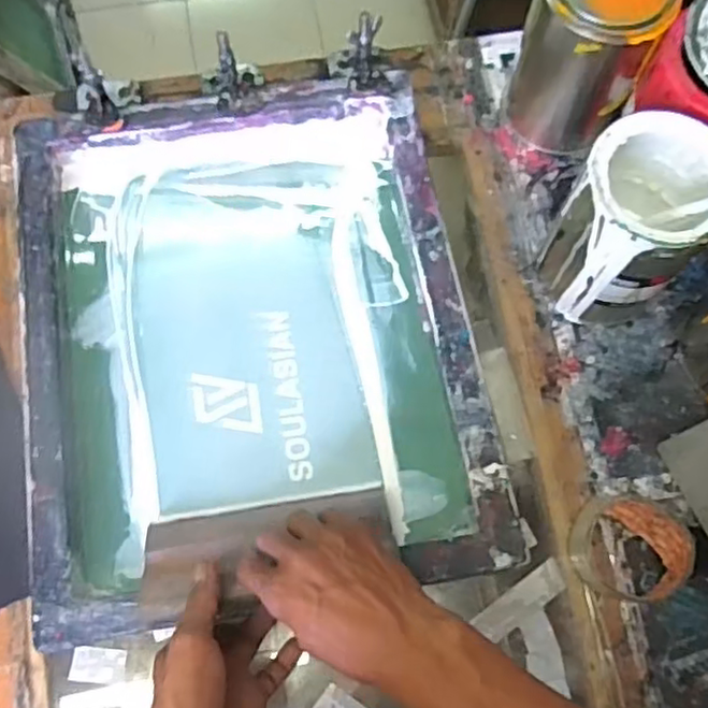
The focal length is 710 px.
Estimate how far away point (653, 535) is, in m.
0.555
